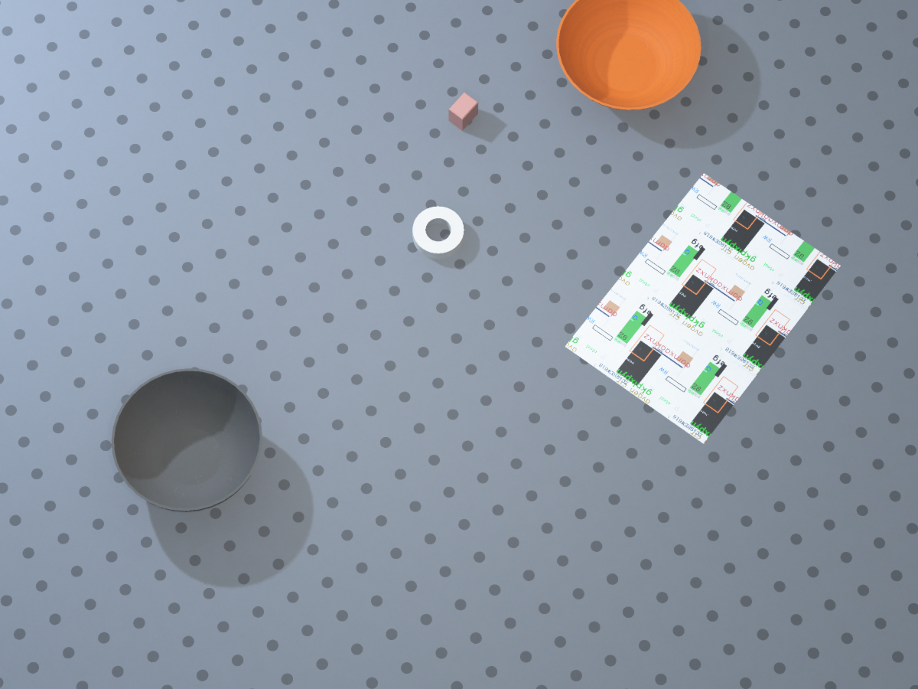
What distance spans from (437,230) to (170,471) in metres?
0.455

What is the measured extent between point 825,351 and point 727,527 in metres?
0.262

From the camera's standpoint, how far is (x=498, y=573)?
3151mm

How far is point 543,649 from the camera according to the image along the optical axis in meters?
3.117

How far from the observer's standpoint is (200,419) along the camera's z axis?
321.1 cm

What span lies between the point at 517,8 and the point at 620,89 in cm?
17.8

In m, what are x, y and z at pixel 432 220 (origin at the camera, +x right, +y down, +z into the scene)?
(-0.033, -0.155, 3.302)

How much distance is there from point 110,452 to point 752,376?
0.791 m

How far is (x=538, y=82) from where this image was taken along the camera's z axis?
3.390 meters

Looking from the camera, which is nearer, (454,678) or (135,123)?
(454,678)

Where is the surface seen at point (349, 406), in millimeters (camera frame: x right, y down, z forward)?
(-134, 75, 3227)

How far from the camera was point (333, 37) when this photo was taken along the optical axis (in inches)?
134.33

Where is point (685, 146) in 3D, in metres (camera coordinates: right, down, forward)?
(0.288, -0.252, 3.359)

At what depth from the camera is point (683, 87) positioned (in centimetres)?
332.6

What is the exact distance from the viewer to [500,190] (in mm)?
3334

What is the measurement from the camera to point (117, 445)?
3146 millimetres

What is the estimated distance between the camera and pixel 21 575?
10.319 ft

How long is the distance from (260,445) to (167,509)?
133 mm

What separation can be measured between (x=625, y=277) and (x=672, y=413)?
189 mm
